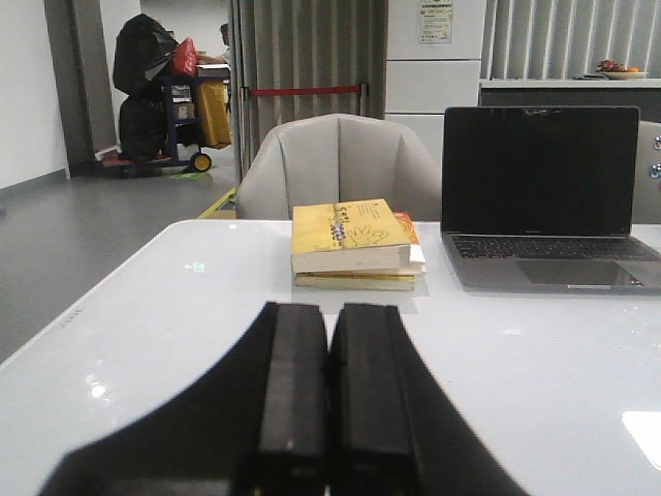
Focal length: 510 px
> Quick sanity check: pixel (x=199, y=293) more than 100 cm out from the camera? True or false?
False
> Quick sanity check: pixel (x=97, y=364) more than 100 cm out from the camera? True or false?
False
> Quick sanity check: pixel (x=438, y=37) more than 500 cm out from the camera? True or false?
False
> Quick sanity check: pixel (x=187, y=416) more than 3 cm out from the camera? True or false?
True
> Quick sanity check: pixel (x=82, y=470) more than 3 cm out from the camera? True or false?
True
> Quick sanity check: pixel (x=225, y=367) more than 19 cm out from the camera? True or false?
False
